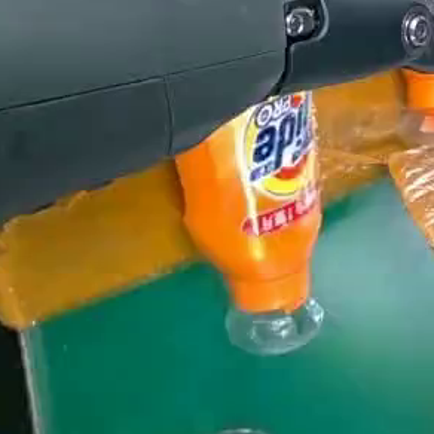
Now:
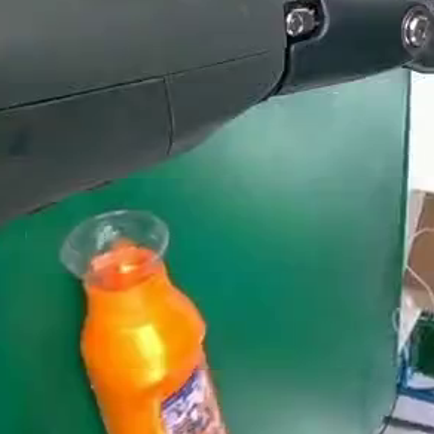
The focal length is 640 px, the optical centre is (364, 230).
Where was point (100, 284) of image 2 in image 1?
out of view
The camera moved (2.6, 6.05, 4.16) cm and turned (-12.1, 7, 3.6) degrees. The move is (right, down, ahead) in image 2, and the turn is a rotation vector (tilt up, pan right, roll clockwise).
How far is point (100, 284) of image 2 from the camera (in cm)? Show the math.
In image 1: out of view, so can't triangulate
Depth by eye ~ 38.3 cm
